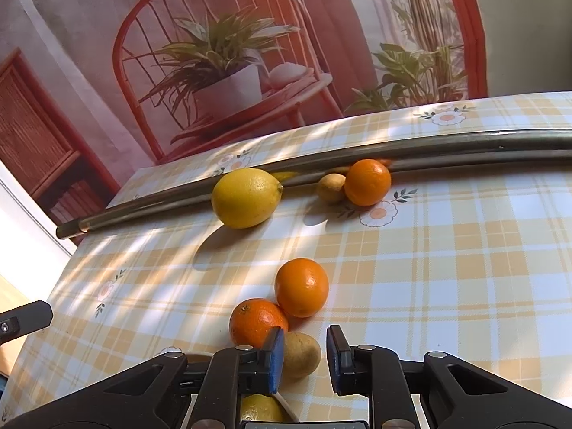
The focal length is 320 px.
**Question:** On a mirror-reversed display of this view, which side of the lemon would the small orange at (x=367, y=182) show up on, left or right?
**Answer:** left

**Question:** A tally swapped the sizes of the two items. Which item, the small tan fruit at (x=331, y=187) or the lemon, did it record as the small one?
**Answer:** the lemon

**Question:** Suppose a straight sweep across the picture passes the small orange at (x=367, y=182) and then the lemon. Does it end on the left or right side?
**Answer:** left

